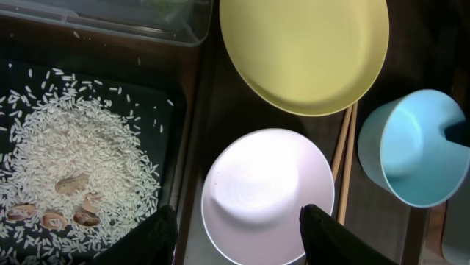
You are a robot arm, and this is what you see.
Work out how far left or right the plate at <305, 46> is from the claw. 7.3 cm to the right
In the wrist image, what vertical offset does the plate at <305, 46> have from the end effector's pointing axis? 4.3 cm up
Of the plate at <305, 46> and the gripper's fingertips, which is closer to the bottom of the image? the gripper's fingertips
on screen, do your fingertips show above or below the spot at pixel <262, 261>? above
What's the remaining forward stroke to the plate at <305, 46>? 19.5 cm
